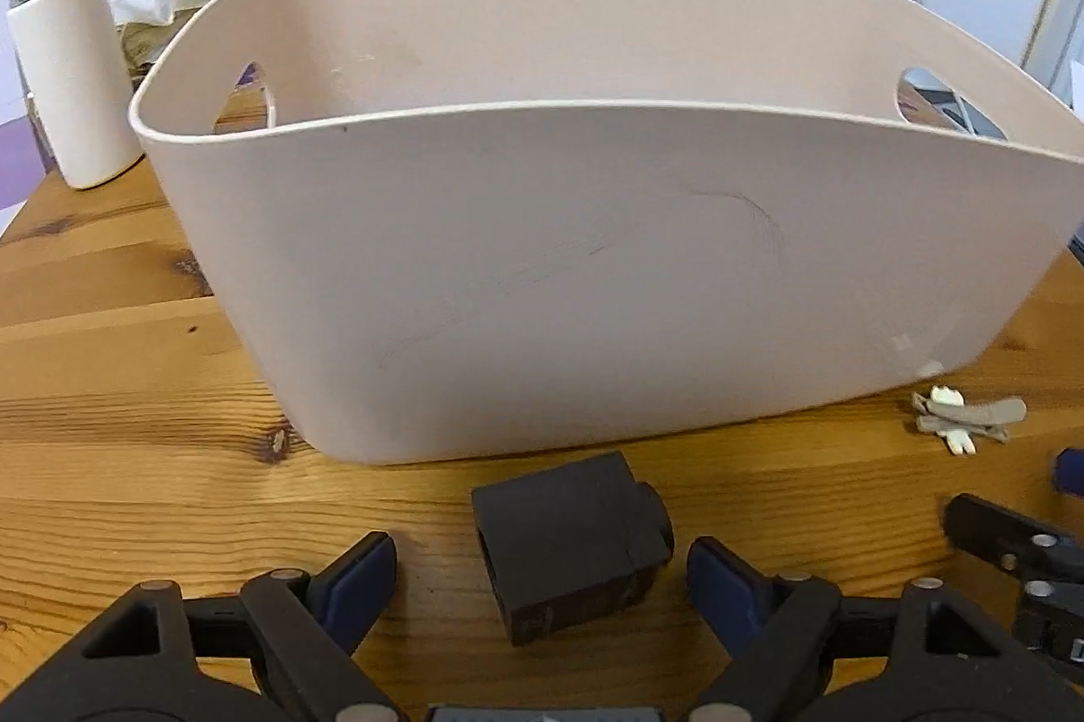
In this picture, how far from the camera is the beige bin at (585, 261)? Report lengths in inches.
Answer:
4.3 in, roughly.
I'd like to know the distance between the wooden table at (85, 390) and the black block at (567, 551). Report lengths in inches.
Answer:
About 7.8 in, straight-line.
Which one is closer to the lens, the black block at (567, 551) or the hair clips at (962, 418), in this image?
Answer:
The black block, by the look of it.
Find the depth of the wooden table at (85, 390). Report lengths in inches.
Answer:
7.4 in.
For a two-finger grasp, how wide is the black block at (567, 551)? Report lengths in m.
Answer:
0.044 m
